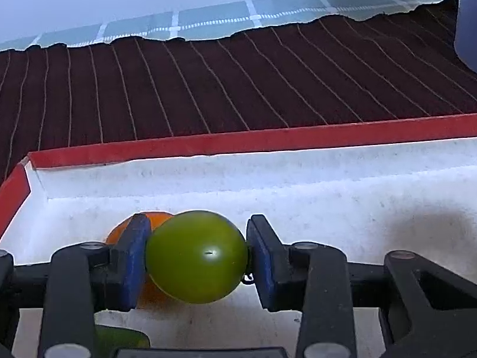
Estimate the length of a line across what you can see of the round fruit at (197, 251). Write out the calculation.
Real size: about 2.9 cm
Edge pixels: (197, 210), (197, 304)
Size in the image = 304 - 210 = 94 px
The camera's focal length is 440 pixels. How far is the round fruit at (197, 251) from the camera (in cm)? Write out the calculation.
Distance from the camera = focal length * real size / size in the image = 440 * 2.9 / 94 = 13.6 cm
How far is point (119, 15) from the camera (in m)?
0.807
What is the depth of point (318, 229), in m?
0.212
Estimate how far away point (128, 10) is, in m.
0.803
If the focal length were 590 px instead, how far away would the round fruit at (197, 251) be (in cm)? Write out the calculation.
Distance from the camera = focal length * real size / size in the image = 590 * 2.9 / 94 = 18.2 cm
